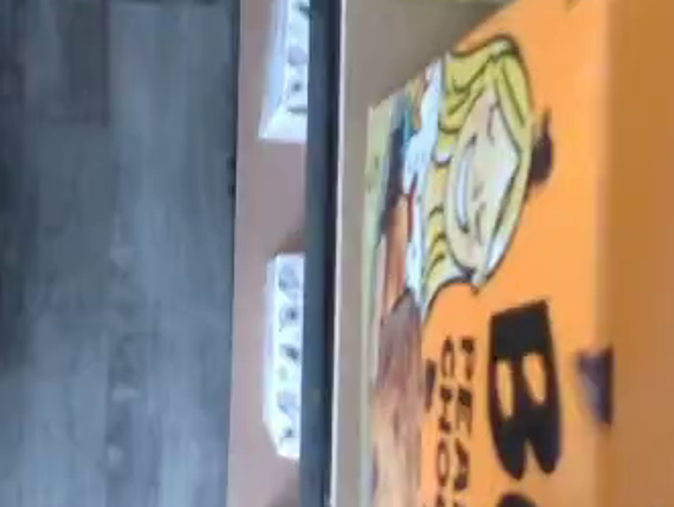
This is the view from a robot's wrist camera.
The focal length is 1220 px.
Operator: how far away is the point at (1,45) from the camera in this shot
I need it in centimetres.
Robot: Roughly 96.9 cm.
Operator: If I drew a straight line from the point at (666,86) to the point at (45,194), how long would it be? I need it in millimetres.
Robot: Roughly 883 mm.
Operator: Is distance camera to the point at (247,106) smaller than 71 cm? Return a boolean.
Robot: False
